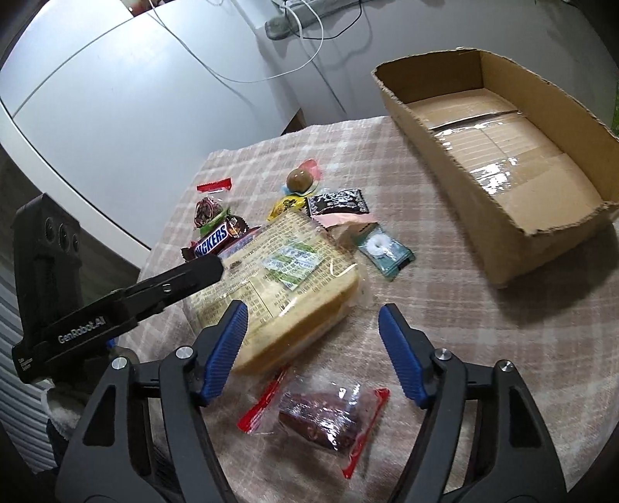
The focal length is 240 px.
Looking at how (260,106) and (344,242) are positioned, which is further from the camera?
(260,106)

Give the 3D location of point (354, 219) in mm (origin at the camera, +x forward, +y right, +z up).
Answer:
(186, 34, 20)

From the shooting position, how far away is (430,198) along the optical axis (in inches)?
6.69

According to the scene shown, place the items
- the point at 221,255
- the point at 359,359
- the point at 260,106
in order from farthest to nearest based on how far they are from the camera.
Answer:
the point at 260,106 → the point at 221,255 → the point at 359,359

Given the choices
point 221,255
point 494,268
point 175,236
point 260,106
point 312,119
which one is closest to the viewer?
point 494,268

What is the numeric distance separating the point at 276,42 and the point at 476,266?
0.726 m

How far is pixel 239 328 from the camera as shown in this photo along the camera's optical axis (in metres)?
0.096

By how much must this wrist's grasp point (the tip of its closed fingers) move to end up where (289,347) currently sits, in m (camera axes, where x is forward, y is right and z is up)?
(0.000, -0.014, -0.023)

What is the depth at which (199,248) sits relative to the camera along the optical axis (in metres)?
0.234

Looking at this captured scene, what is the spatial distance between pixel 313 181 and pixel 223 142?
34.6cm

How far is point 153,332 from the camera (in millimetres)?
230

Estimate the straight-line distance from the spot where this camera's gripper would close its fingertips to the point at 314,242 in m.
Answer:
0.043

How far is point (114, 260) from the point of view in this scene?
300 millimetres

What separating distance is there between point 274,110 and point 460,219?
616mm

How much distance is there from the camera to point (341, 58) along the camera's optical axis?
0.500 metres

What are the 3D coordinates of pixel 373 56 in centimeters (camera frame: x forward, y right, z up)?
(46.5, 16.1, 49.0)

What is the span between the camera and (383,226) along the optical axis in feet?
0.580

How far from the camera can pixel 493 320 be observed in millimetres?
106

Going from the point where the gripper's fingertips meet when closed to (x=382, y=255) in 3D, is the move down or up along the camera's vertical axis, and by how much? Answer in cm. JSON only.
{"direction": "up", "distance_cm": 2.9}

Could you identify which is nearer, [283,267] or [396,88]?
[283,267]

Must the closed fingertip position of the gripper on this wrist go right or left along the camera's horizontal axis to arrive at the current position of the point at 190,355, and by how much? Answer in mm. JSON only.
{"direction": "left", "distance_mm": 42}

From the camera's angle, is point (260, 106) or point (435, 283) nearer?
point (435, 283)

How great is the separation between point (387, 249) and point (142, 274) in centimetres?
37.3

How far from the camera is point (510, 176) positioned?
0.140 m

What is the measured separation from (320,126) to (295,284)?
25.1cm

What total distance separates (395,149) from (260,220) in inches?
6.20

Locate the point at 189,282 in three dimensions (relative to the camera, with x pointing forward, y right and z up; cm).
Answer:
(11.8, -6.7, -2.1)
